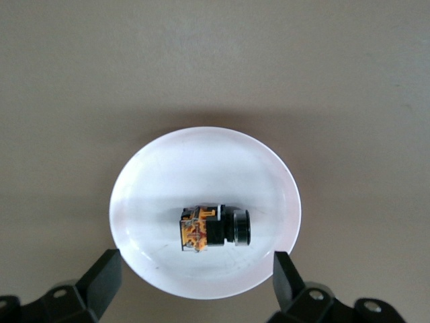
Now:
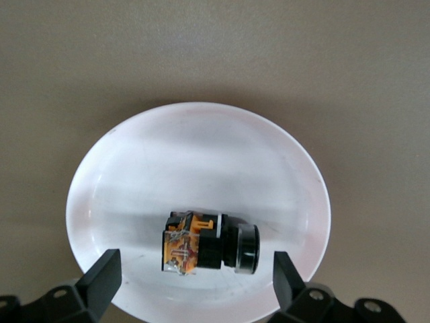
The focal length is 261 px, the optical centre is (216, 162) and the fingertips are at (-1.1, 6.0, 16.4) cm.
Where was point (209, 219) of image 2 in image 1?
[212, 209]
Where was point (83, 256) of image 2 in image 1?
[123, 248]
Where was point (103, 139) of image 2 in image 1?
[129, 162]
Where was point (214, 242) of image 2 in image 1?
[216, 224]
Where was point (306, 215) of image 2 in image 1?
[283, 199]
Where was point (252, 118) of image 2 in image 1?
[232, 133]
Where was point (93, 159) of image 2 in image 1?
[123, 177]
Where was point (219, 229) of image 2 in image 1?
[219, 214]
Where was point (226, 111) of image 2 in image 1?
[213, 130]
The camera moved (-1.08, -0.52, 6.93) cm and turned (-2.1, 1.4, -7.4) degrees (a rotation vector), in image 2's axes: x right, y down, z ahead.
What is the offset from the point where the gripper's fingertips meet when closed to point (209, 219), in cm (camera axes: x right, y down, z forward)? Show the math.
In image 1: (212, 209)
Lens distortion: small
With the camera's turn undone = (212, 209) rotated by (2.1, -1.4, 7.4) degrees = (200, 198)
Shift in y = 198 - 219 = -21 px
Pixels from centre = 198 - 162 = 36 px
Depth = (focal length * move down - pixels from centre * move ahead) / shift = (261 * (-0.52) - 36 * 6.93) / (-21) = (-135.72 - 249.48) / (-21) = -385.2 / (-21) = 18.3 cm
Right of the camera = (x - centre x) * depth / focal length = (209 - 216) * 18.3 / 261 = -0.5 cm
Down from the camera = (y - centre y) * depth / focal length = (219 - 162) * 18.3 / 261 = 4.0 cm
From the fingertips = (right, down, depth) - fingertips = (-0.5, 4.0, 18.3) - (-1.1, 6.0, 16.4) = (0.6, -2.0, 1.9) cm
Between the fingers? no
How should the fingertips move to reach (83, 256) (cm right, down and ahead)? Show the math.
In image 1: (123, 248)
Lens distortion: small
With the camera's turn undone = (123, 248) rotated by (2.1, -1.4, 7.4) degrees = (107, 225)
Shift in y = 225 - 256 = -31 px
Pixels from centre = 225 - 162 = 63 px
Depth = (focal length * move down - pixels from centre * move ahead) / shift = (261 * (-0.52) - 63 * 6.93) / (-31) = (-135.72 - 436.59) / (-31) = -572.31 / (-31) = 18.5 cm
Right of the camera = (x - centre x) * depth / focal length = (83 - 216) * 18.5 / 261 = -9.4 cm
Down from the camera = (y - centre y) * depth / focal length = (256 - 162) * 18.5 / 261 = 6.7 cm
From the fingertips = (right, down, depth) - fingertips = (-9.4, 6.7, 18.5) - (-1.1, 6.0, 16.4) = (-8.3, 0.7, 2.1) cm
Between the fingers? no
